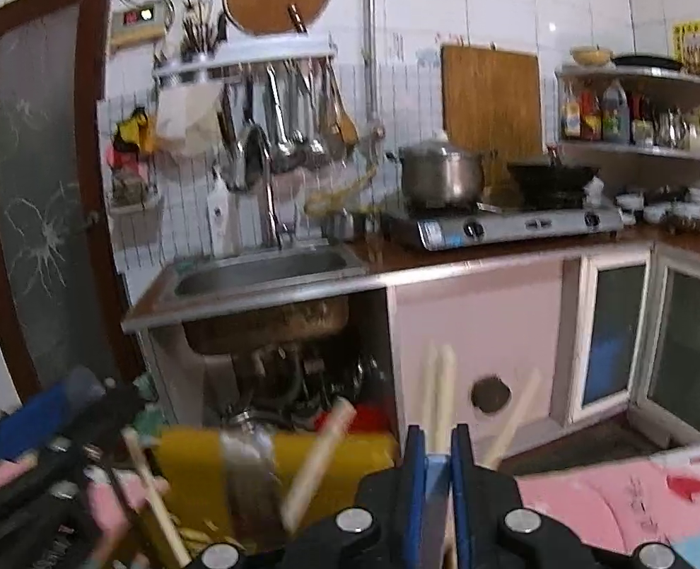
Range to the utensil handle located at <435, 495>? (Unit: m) ~0.106 m
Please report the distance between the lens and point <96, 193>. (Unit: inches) ~51.0 in
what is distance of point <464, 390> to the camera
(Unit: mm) ~1195 mm
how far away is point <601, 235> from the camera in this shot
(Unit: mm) ~1206 mm
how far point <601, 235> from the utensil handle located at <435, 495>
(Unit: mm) ~1356 mm
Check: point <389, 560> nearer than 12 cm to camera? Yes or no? yes
